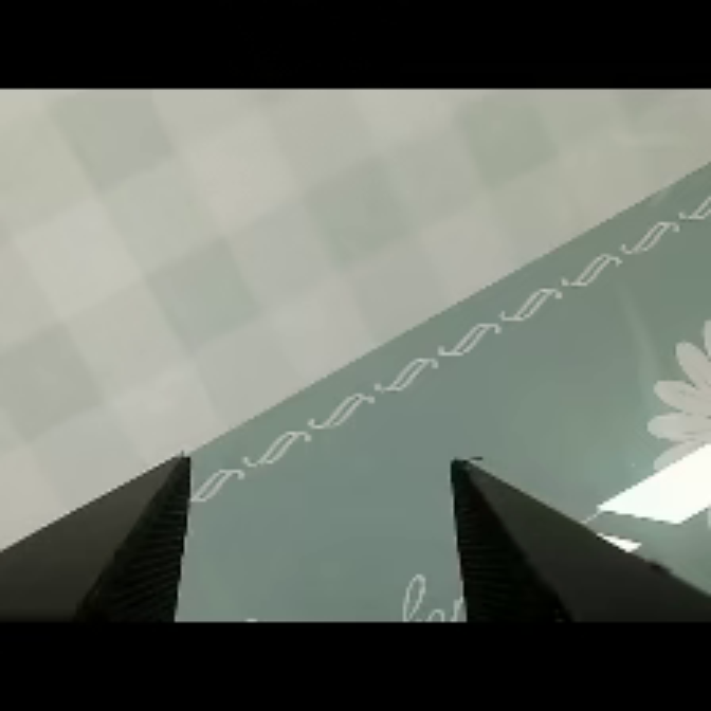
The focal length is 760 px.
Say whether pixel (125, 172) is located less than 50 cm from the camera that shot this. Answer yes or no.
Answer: Yes.
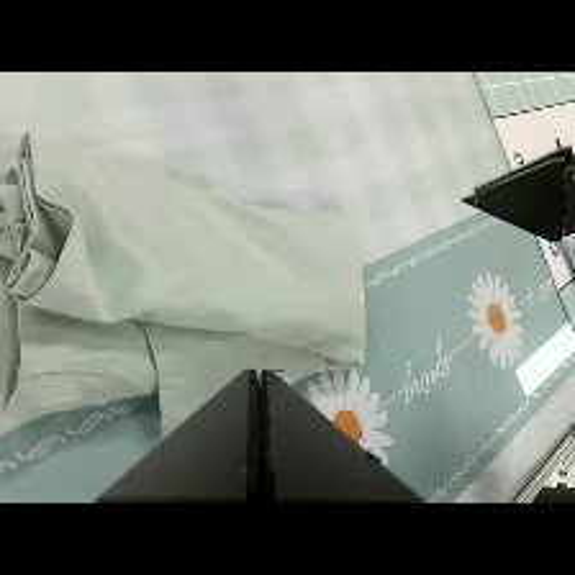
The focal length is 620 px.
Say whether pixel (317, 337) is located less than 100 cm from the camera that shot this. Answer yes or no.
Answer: Yes.
